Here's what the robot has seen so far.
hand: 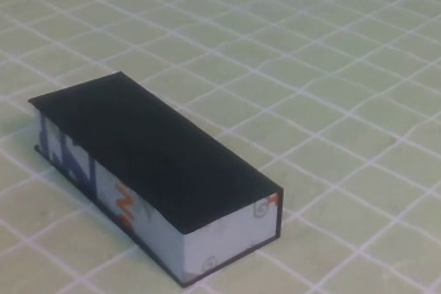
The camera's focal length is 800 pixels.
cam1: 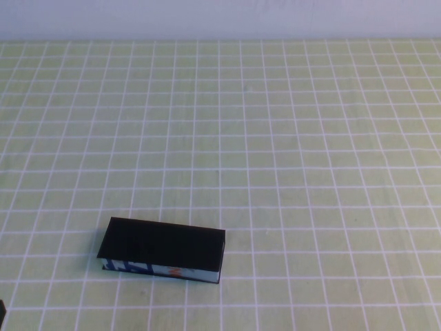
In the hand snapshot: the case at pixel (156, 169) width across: 0.073 m.
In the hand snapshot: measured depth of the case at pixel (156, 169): 0.452 m.
